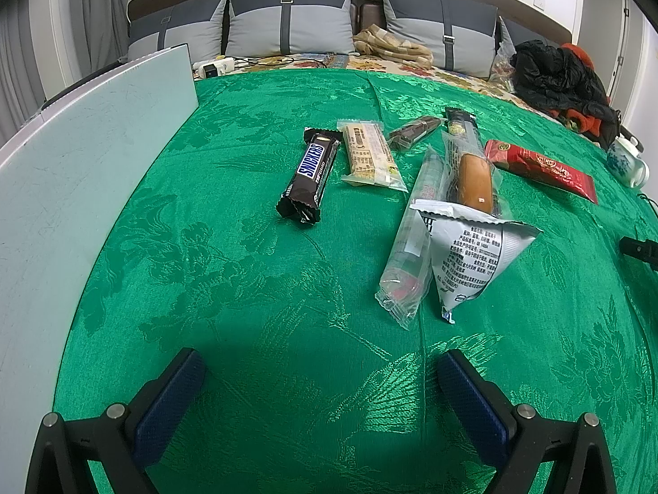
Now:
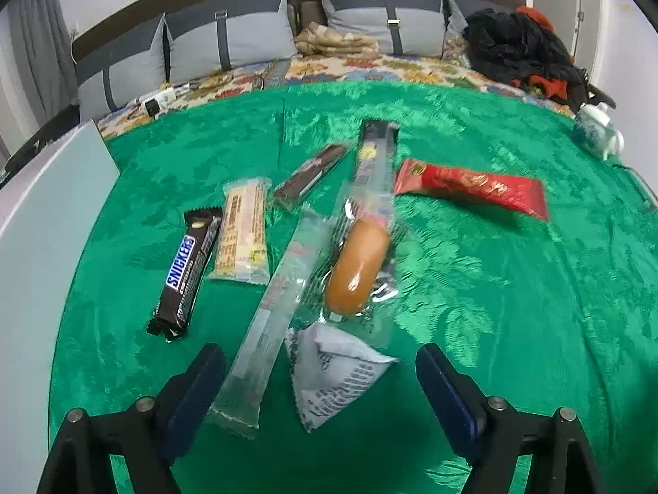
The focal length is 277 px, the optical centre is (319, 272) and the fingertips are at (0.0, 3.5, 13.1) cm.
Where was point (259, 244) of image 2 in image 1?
[393, 163]
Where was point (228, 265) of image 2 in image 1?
[369, 171]
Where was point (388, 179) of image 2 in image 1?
[480, 149]
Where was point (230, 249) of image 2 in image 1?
[366, 160]
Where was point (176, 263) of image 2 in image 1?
[306, 160]
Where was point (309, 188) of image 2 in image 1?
[418, 139]
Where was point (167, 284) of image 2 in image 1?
[299, 173]
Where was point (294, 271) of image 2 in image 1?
[436, 183]
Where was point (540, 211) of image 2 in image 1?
[592, 198]
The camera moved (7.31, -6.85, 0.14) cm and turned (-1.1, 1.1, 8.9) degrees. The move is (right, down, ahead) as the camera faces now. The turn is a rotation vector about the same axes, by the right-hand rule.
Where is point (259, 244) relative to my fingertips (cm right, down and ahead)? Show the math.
Match in image 1: (393, 163)
Lens distortion: small
With the camera's turn undone = (393, 163) rotated by (1.1, -1.1, -8.9) degrees = (370, 148)
Shift in x = 370 − 259 = 111 px
Pixels from centre = 370 − 319 = 51 px
Depth = (focal length × move right − pixels from centre × move ahead) / shift = (277 × 7.31 − 51 × 0.14) / 111 = (2024.87 − 7.14) / 111 = 2017.73 / 111 = 18.2 cm
Right of the camera = (x − centre x) × depth / focal length = (259 − 319) × 18.2 / 277 = -3.9 cm
Down from the camera = (y − centre y) × depth / focal length = (244 − 272) × 18.2 / 277 = -1.8 cm
Offset = (right, down, depth) − fingertips = (-3.9, -1.8, 18.2) − (0.0, 3.5, 13.1) = (-3.9, -5.3, 5.1) cm
Between the fingers? no
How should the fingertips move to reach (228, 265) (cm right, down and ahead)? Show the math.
Match in image 1: (369, 171)
Lens distortion: small
With the camera's turn undone = (369, 171) rotated by (1.1, -1.1, -8.9) degrees = (347, 159)
Shift in x = 347 − 228 = 119 px
Pixels from centre = 347 − 319 = 28 px
Depth = (focal length × move right − pixels from centre × move ahead) / shift = (277 × 7.31 − 28 × 0.14) / 119 = (2024.87 − 3.92) / 119 = 2020.95 / 119 = 17.0 cm
Right of the camera ≈ -5.8 cm
Down from the camera ≈ -0.4 cm
Offset = (right, down, depth) − fingertips = (-5.8, -0.4, 17.0) − (0.0, 3.5, 13.1) = (-5.8, -3.9, 3.9) cm
Between the fingers? no
